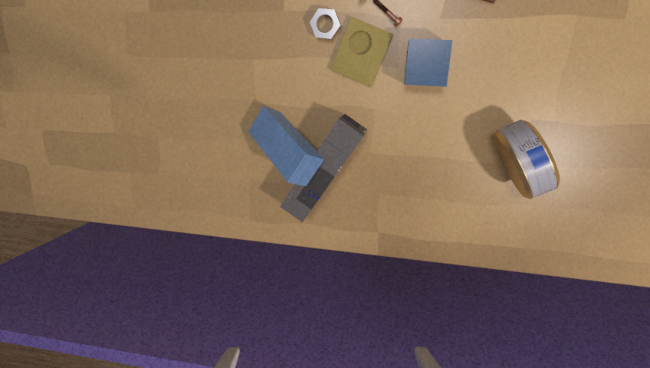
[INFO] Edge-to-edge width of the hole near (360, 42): 27 mm
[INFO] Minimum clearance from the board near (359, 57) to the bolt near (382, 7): 8 mm
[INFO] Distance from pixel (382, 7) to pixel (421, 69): 91 mm
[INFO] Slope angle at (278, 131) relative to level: 38 deg
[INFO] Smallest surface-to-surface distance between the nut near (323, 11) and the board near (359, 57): 6 mm
